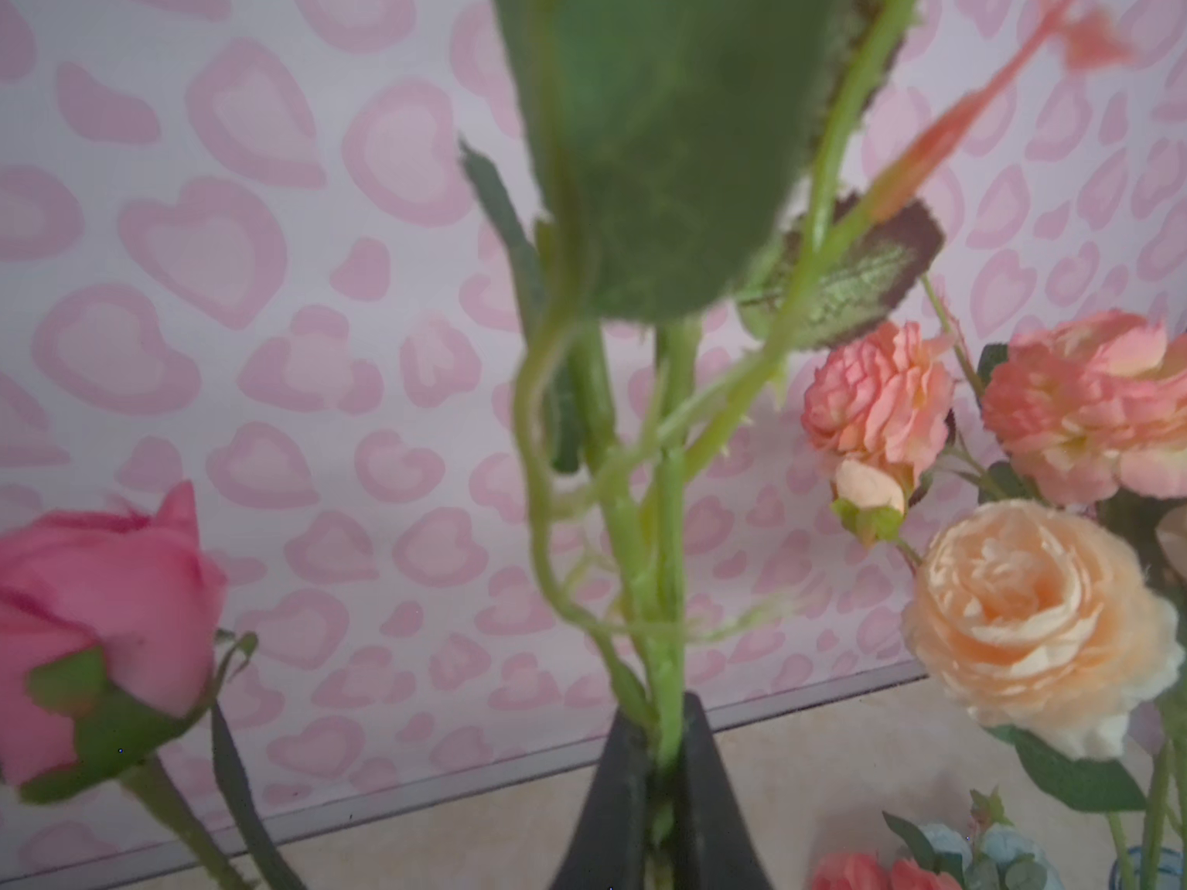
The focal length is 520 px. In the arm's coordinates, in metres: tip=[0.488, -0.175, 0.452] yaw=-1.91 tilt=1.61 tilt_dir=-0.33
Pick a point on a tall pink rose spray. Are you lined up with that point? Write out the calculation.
Tall pink rose spray: pixel (670, 525)
Going straight down, the gripper lands at: (652, 726)
Offset right in the picture ≈ -0.003 m
Offset up in the picture ≈ 0.004 m
Picture right, in the arm's axes = (cos(yaw), sin(yaw)) = (cos(-1.91), sin(-1.91)) = (-0.333, -0.943)
Picture up, in the arm's axes = (-sin(yaw), cos(yaw)) = (0.943, -0.333)
Move = offset right · picture right + offset up · picture up = -0.003 · (-0.333, -0.943) + 0.004 · (0.943, -0.333) = (0.005, 0.001) m
Target = tip + move = (0.488, -0.175) + (0.005, 0.001) = (0.493, -0.174) m
Length of the move = √(0.005² + 0.001²) = 0.005 m
Lined up (within 0.02 m)? 0.005 < 0.02, so yes
